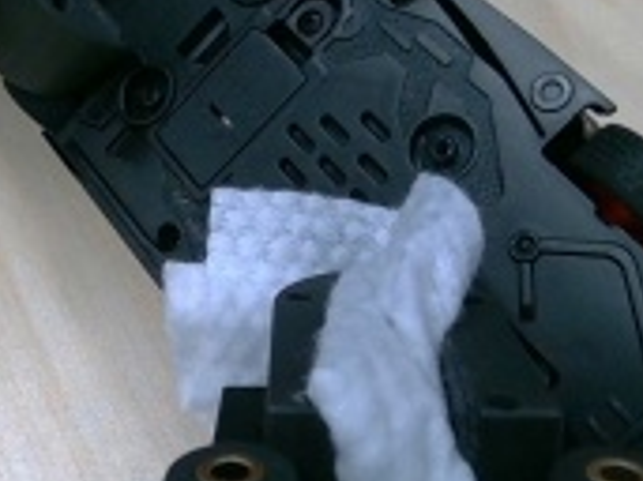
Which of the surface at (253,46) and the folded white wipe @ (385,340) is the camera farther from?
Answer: The surface at (253,46)
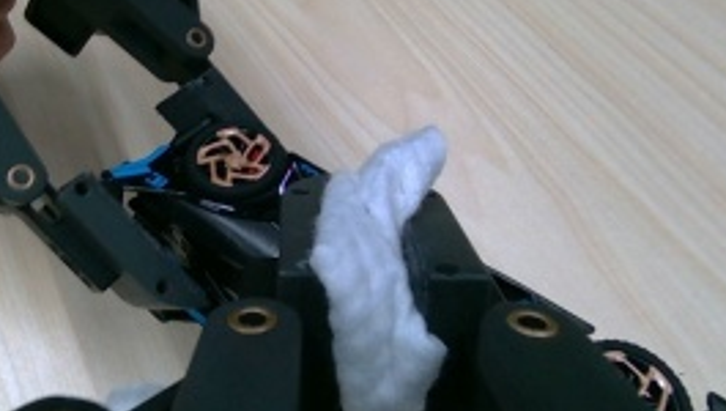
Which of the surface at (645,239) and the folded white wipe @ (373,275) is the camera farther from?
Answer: The surface at (645,239)
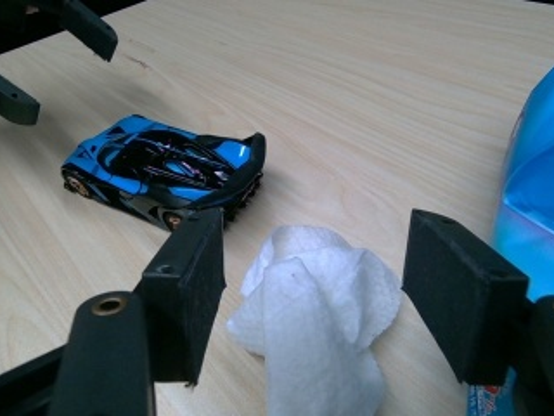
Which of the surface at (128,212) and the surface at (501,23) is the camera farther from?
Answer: The surface at (501,23)
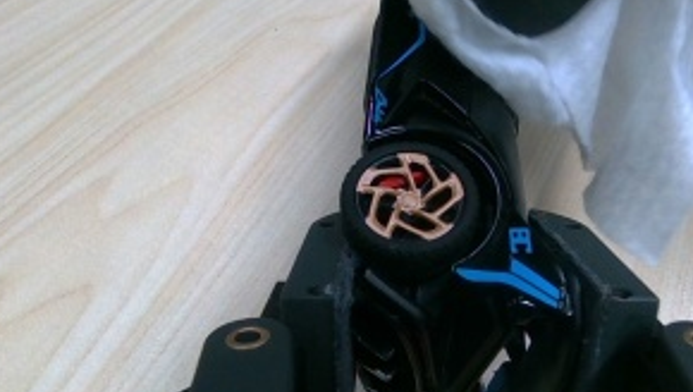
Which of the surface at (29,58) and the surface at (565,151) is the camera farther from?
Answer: The surface at (29,58)
